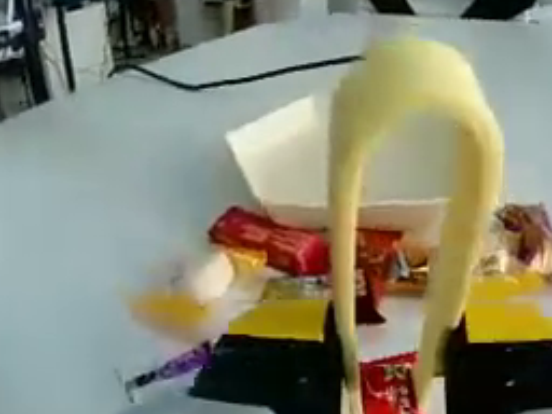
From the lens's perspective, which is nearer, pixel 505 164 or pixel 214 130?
pixel 505 164

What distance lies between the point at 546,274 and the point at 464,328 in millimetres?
154

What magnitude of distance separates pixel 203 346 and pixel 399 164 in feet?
0.726

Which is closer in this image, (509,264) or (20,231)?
(509,264)

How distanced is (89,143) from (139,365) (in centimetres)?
32.9

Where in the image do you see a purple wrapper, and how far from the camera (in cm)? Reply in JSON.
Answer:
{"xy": [169, 369], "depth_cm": 19.7}

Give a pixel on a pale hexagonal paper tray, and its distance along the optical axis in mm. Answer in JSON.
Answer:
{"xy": [290, 154], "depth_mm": 398}

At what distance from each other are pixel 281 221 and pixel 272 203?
0.015 metres

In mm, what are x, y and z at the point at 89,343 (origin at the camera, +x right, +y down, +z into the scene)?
(-107, 81, 233)

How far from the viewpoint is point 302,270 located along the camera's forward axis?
0.260m

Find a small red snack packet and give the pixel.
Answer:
[391, 404]

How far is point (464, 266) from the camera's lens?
0.067 m

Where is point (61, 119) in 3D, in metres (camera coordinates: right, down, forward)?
(-0.297, -0.097, 0.563)

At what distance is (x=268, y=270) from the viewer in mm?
265

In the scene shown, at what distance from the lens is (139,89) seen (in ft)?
2.099

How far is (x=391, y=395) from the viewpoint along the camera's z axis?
118 mm

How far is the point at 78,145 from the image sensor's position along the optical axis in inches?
18.86

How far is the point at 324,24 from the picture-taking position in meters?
0.942

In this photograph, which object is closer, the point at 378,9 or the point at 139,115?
the point at 139,115

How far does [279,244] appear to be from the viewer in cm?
27.6
